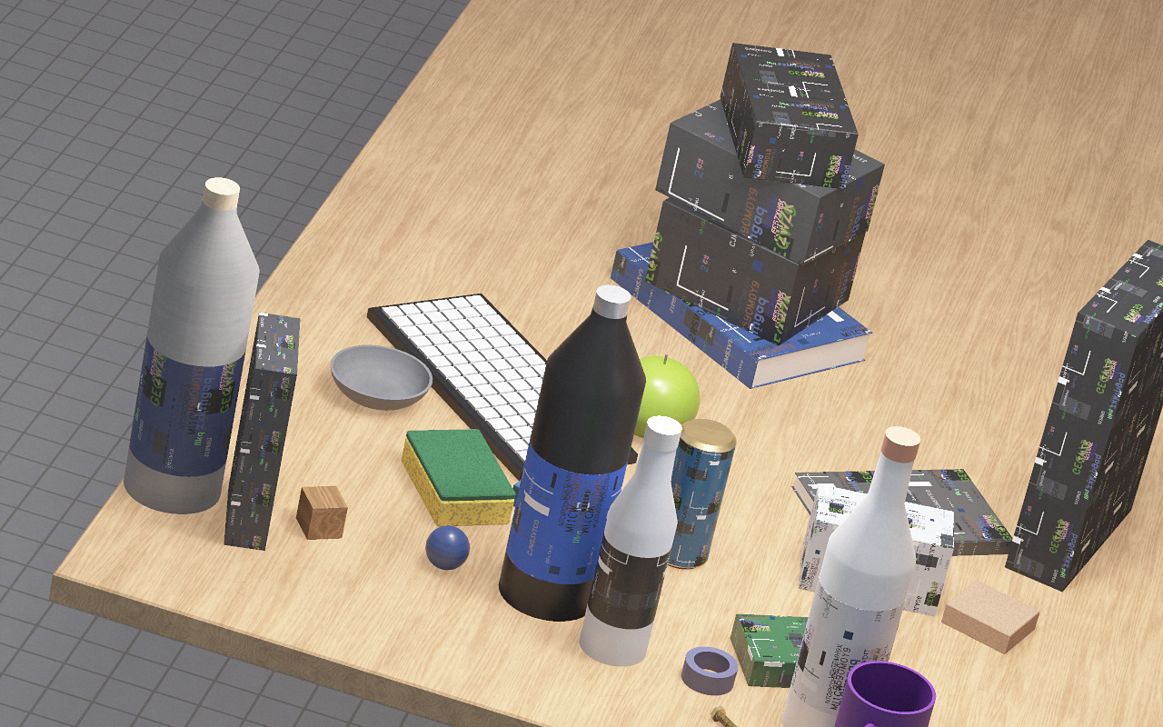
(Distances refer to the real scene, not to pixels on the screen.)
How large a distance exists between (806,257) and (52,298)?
143.1 cm

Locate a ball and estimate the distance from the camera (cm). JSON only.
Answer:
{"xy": [447, 547], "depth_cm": 372.3}

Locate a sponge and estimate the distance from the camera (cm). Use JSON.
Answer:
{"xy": [458, 477], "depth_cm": 382.1}

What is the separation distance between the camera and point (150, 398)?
3698 millimetres

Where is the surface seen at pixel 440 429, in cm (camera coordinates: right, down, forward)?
(-13.3, 6.2, 395.4)

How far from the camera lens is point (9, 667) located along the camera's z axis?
4.537 m

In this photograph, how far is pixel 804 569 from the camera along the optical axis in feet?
12.537

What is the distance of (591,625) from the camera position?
3661mm

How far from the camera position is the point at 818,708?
359.5 centimetres

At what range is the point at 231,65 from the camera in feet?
19.249

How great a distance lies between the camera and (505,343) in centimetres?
408.3

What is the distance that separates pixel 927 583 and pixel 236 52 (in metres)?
2.325

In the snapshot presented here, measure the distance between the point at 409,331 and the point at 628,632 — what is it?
0.536m

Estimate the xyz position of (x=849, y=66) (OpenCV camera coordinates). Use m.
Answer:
(0.307, -0.340, 4.814)

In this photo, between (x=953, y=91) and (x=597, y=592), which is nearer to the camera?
(x=597, y=592)

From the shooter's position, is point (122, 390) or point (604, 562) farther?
point (122, 390)

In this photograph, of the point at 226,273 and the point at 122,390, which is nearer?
the point at 226,273

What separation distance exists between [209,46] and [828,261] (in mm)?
1935

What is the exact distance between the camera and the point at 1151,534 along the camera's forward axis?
4037 mm
